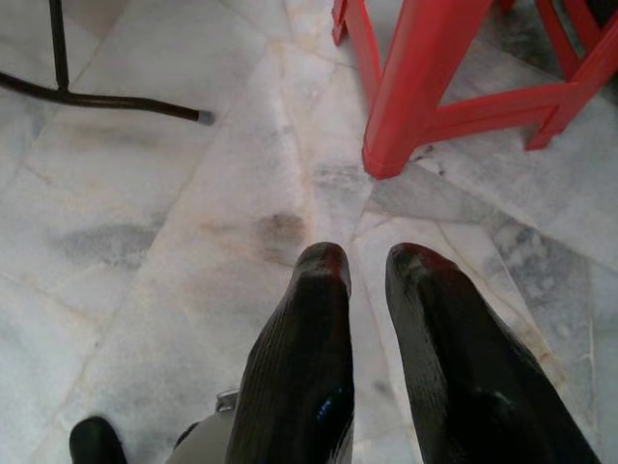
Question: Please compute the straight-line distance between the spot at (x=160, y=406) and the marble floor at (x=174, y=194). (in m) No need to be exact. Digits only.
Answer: 0.37

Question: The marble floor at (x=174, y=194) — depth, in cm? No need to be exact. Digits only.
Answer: 74

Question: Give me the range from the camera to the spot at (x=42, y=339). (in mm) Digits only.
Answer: 681

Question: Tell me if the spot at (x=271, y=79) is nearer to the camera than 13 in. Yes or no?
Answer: No

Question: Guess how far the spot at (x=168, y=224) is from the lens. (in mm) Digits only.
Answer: 721

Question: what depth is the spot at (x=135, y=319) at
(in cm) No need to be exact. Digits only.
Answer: 68

